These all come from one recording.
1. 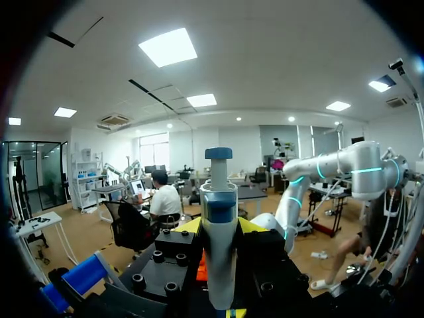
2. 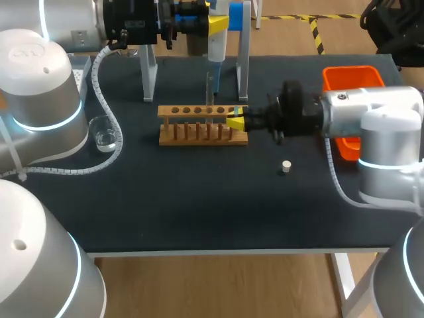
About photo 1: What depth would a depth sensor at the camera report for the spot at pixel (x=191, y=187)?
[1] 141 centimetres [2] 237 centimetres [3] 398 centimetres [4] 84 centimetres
3
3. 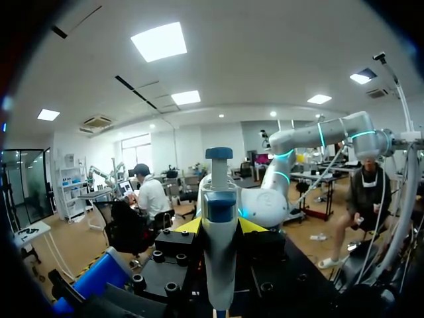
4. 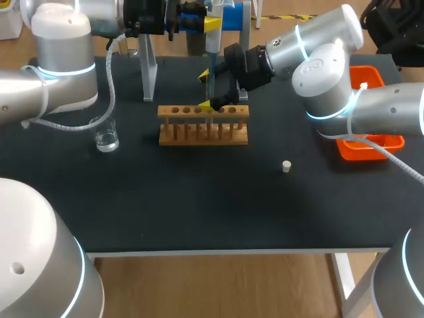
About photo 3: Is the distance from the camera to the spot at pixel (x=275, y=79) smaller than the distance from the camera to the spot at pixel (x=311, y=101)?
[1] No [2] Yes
2
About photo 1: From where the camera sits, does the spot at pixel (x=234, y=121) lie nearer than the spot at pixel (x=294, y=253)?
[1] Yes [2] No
2
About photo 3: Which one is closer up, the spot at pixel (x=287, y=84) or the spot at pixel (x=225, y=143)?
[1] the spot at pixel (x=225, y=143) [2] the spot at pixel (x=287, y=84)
2
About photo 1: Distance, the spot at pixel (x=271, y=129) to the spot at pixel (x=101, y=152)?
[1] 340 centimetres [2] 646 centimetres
2
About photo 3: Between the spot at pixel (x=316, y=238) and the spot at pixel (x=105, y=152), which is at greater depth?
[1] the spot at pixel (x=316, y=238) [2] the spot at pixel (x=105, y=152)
2
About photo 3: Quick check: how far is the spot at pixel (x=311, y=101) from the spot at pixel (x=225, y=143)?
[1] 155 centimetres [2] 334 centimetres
2
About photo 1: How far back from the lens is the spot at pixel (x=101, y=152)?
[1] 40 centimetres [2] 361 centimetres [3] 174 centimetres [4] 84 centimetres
2
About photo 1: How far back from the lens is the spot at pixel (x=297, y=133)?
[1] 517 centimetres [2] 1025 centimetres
1
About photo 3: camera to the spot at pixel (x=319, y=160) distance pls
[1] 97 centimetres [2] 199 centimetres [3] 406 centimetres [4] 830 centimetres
3
